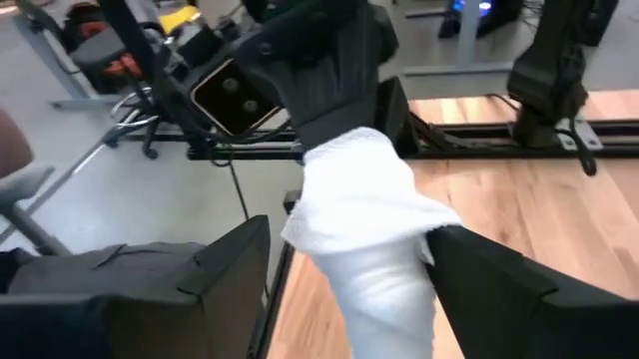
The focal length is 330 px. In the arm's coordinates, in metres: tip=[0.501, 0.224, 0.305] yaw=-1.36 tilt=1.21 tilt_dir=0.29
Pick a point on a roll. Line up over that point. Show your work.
Roll: pixel (359, 209)
Spot straight below the gripper: (350, 232)
Gap right in the picture ≈ 0.005 m
Gap up in the picture ≈ -0.006 m (measured in the arm's xy plane; from this camera angle, the point appears above the landing spot)
Picture right, in the arm's axes = (cos(yaw), sin(yaw)) = (cos(-1.36), sin(-1.36)) = (0.209, -0.978)
Picture up, in the arm's axes = (-sin(yaw), cos(yaw)) = (0.978, 0.209)
Move = gap right × picture right + gap up × picture up = 0.005 × (0.209, -0.978) + (-0.006) × (0.978, 0.209) = (-0.005, -0.006) m
Goal = tip + move = (0.501, 0.224) + (-0.005, -0.006) = (0.496, 0.218) m
Distance to move = √((-0.005)² + (-0.006)²) = 0.008 m
Already lined up (within 0.02 m)? 0.008 < 0.02, so yes
